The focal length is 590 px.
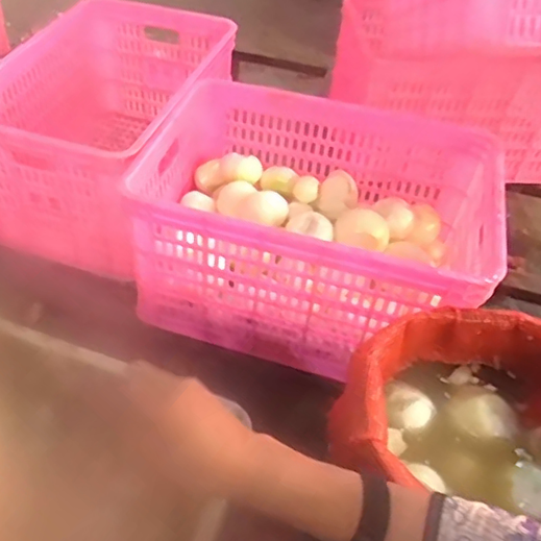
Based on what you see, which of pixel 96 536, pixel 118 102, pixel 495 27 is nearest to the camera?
pixel 96 536

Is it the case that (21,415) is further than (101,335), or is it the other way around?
(101,335)

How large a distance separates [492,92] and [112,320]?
0.83 metres

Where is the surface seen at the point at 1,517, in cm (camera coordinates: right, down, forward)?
(-33.6, 30.8, 72.5)

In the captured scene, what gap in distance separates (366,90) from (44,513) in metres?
0.98

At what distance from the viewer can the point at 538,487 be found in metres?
0.70

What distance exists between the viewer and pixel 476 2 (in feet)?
3.03

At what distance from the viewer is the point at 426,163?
1021mm

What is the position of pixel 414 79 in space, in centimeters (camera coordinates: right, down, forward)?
(27.7, -37.3, 117.5)

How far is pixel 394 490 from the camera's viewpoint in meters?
0.48

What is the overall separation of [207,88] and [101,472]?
23.67 inches

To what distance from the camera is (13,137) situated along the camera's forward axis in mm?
866

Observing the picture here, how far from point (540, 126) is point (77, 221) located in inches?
38.43

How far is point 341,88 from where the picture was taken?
1.28m

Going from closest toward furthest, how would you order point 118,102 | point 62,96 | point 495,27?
point 495,27 < point 62,96 < point 118,102

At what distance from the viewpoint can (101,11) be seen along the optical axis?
1.19m

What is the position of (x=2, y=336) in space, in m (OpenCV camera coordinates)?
(-0.354, 0.087, 0.756)

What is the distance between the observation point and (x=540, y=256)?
4.544 ft

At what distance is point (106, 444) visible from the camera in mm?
756

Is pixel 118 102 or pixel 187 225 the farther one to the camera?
pixel 118 102

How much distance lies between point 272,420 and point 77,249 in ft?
1.49

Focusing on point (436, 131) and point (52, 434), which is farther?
point (436, 131)

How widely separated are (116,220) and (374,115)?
0.46m
